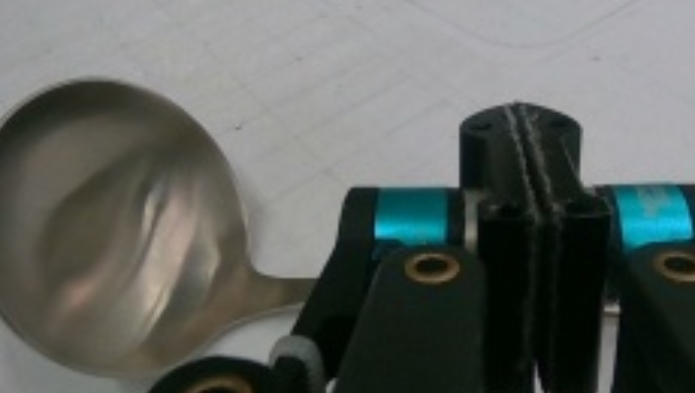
- What's the z-distance of the surface at (548, 104) from the camera? Answer in inches.
= 8.2
- Verify: the surface at (86, 312) has smaller depth from the camera than the surface at (484, 201).
= Nope.
- What's the depth to the surface at (315, 373)? Answer in inches.
= 2.7
- Depth estimate for the surface at (611, 179), please. Answer in inches.
= 7.2
- Straight-line distance, the surface at (297, 58) to the surface at (484, 201)? Answer in inches.
= 7.2
- What's farther from the viewpoint: the surface at (527, 101) or the surface at (297, 58)?
= surface at (297, 58)
- Any idea how far the surface at (548, 104) is from the surface at (527, 101)? Answer in inches.
= 0.3
